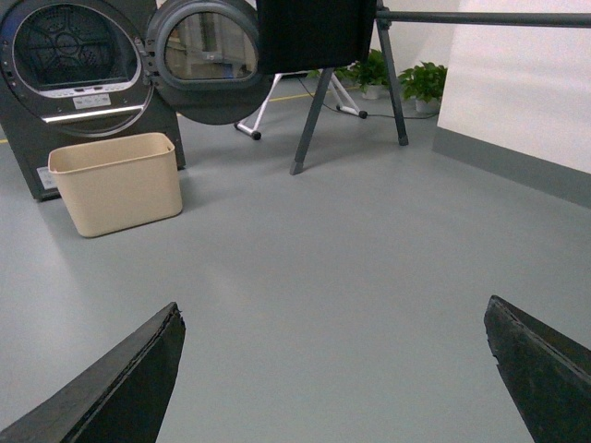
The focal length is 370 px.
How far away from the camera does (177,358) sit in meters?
0.096

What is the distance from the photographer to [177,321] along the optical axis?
0.097m

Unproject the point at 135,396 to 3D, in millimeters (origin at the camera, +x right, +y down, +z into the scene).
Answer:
(-33, 35, 75)

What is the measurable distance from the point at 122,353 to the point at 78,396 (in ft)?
0.039

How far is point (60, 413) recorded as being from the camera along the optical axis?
0.063 metres

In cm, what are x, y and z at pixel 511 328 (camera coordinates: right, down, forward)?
(5.2, 2.4, 8.7)

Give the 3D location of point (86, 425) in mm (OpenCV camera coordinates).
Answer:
(-35, 34, 61)

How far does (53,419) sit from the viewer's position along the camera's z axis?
0.062 m

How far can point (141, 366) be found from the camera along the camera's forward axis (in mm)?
77

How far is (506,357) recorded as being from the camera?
0.295 ft

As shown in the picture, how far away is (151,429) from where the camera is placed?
0.083 metres

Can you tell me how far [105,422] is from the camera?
0.217 feet

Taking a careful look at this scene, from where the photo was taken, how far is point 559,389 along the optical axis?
2.94 inches
